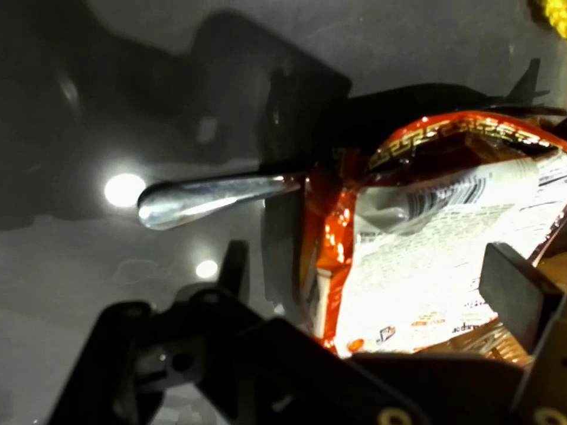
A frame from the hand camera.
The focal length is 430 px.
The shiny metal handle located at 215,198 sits 18 centimetres from the camera.
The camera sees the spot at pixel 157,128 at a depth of 15 centimetres.
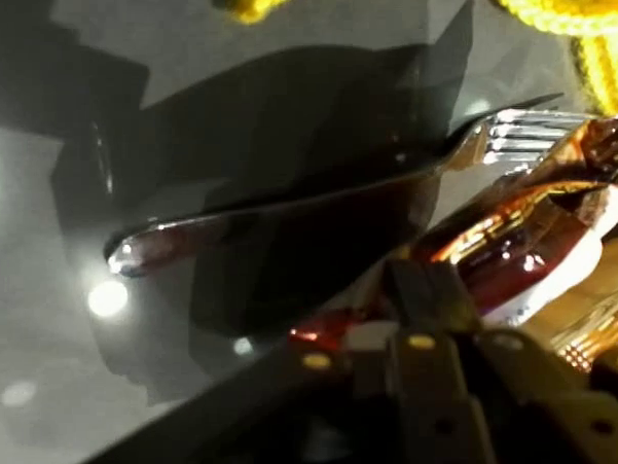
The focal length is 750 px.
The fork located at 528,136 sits 31 centimetres from the camera.
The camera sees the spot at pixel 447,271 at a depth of 16 centimetres.
